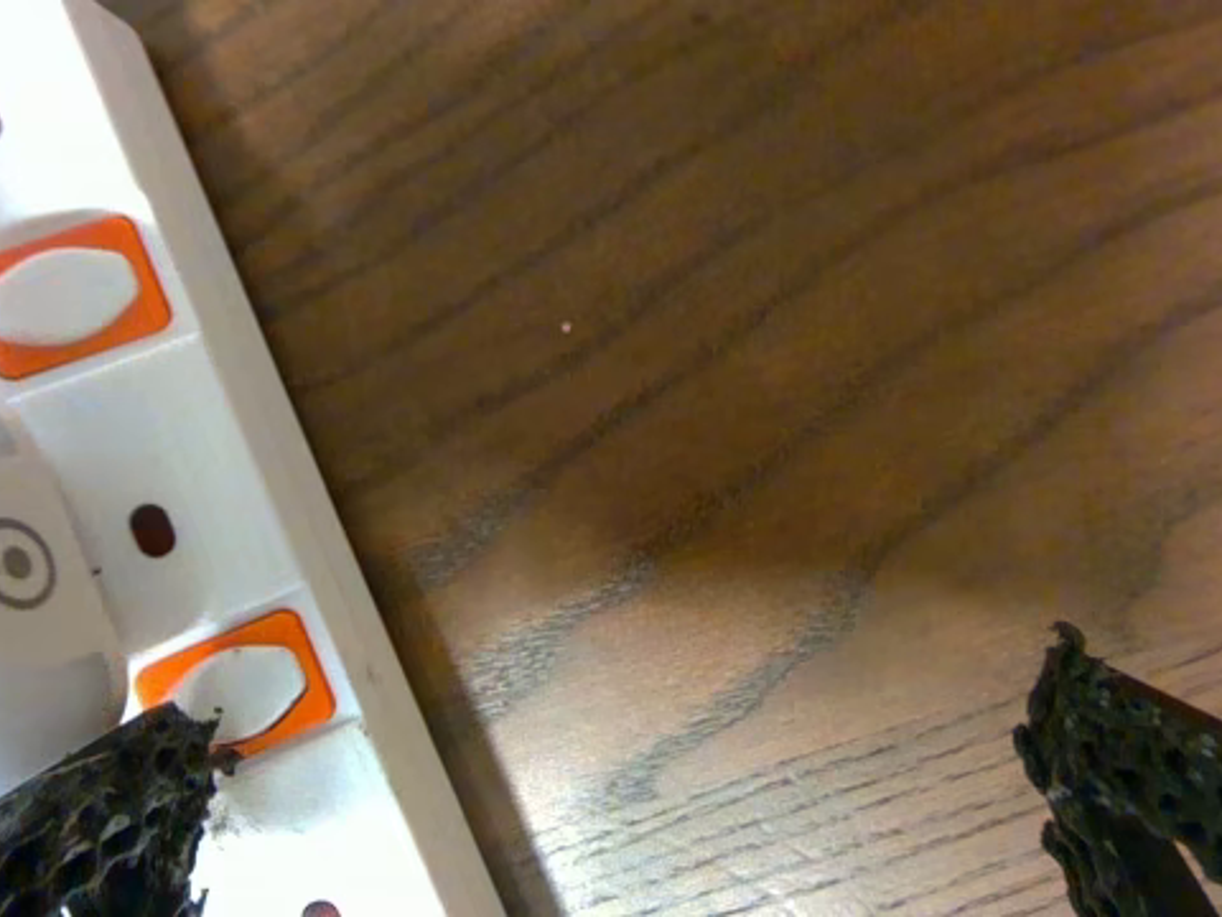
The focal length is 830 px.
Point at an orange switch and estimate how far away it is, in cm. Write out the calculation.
Location: (62, 294)
Opposite edges: (43, 237), (83, 358)
Apparent size = √((83 − 43)² + (358 − 237)²) = 127 px
True size ≈ 1.6 cm
Depth = focal length × true size / apparent size = 830 × 1.6 / 127 = 10.5 cm
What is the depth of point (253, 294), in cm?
12.2
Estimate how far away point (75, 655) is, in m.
0.083
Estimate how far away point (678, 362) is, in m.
0.116
